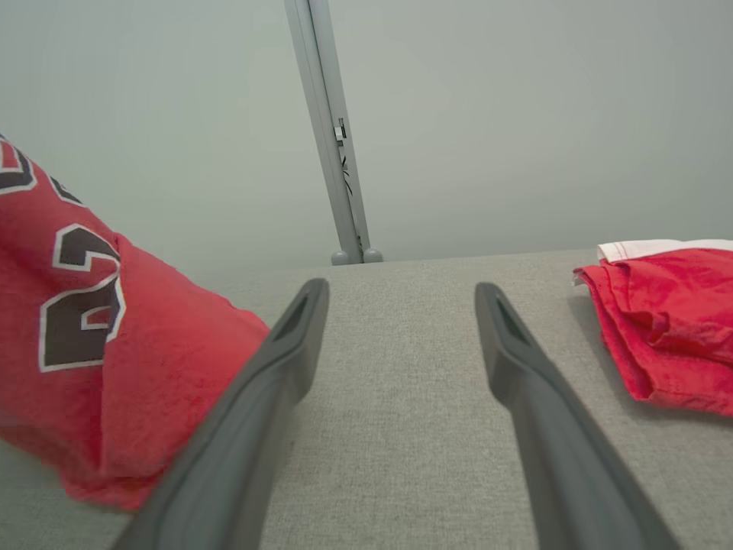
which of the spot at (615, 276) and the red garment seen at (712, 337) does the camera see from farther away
the spot at (615, 276)
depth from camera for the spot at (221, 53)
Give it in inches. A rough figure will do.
25 inches
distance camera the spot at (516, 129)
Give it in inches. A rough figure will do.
24 inches
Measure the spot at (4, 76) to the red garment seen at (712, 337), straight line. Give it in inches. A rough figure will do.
45 inches
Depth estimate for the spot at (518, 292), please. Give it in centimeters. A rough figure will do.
35 centimeters
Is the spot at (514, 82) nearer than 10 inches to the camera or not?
nope
